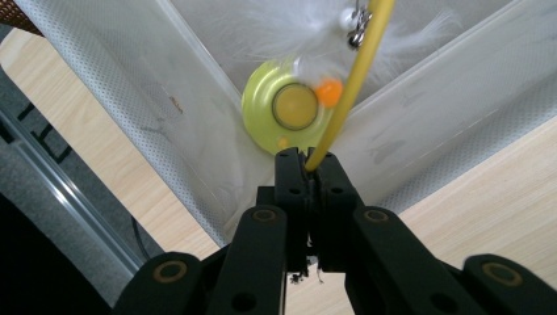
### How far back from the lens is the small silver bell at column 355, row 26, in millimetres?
260 millimetres

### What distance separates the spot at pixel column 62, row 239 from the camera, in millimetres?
1099 millimetres

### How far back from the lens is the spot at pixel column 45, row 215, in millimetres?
1079 millimetres

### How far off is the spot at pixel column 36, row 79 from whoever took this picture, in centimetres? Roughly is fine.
31 centimetres

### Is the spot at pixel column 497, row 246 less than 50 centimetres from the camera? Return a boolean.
true

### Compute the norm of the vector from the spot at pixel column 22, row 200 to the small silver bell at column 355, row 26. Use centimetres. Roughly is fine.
134 centimetres

